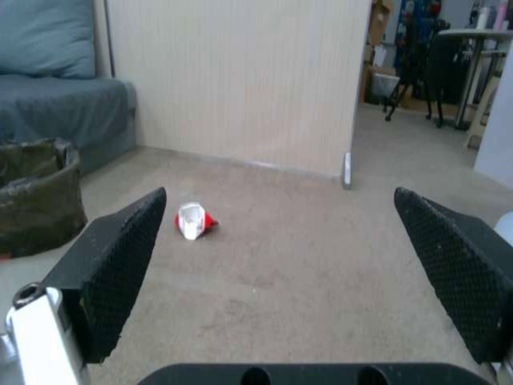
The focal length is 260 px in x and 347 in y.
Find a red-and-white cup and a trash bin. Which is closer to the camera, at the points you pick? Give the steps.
Red-and-white cup: pixel (193, 220), depth ≈ 84.9 cm
Trash bin: pixel (38, 193), depth ≈ 47.2 cm
Depths: 47.2 < 84.9
Answer: trash bin
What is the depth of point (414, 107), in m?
3.48
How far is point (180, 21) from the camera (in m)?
1.33
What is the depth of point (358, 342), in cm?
56.3
